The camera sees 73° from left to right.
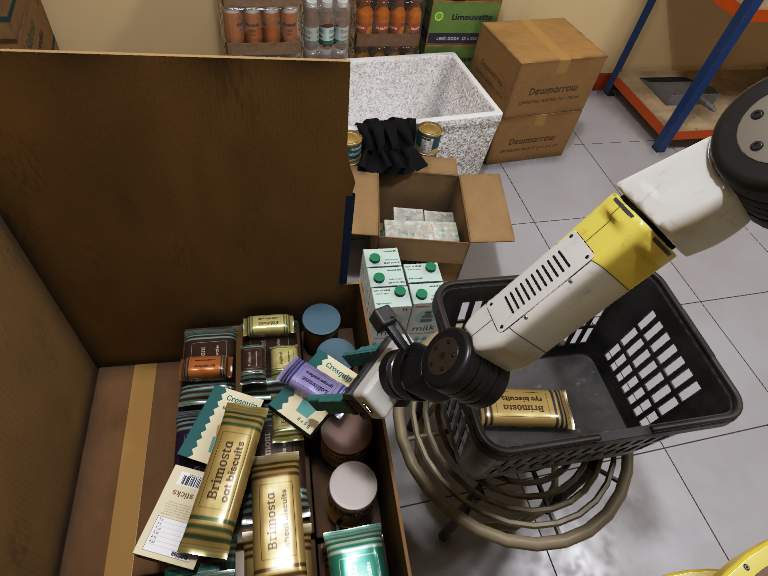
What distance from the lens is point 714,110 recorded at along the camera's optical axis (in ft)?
6.78

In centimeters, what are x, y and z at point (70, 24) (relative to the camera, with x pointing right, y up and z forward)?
(-100.9, 84.8, 166.0)

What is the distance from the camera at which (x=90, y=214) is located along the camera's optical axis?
727mm

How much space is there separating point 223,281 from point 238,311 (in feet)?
0.30

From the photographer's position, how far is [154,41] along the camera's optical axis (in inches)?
69.28

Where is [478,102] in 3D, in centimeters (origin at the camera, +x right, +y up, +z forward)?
(31.6, 62.0, 172.2)

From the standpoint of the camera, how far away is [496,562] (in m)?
1.08

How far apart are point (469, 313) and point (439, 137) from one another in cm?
78.2

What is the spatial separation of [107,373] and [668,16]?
2.46m

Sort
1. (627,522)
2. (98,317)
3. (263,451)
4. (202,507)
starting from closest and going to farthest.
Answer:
(202,507), (263,451), (98,317), (627,522)

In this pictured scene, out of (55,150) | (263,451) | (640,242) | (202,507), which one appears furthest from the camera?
(263,451)

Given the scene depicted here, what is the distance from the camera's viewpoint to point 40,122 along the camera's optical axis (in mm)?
609

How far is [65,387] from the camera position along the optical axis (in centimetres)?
87.8

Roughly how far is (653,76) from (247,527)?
2455 millimetres

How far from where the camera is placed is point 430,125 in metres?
1.54

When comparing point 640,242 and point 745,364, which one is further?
point 745,364

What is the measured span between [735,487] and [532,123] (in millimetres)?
1256

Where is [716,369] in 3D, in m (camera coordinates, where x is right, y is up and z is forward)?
(0.524, -0.128, 0.812)

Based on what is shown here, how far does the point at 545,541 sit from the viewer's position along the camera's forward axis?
2.771 feet

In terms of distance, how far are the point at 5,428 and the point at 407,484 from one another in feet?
2.53

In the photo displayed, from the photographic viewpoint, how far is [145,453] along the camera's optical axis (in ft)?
3.05

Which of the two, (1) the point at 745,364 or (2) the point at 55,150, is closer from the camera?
(2) the point at 55,150

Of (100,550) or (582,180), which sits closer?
(100,550)
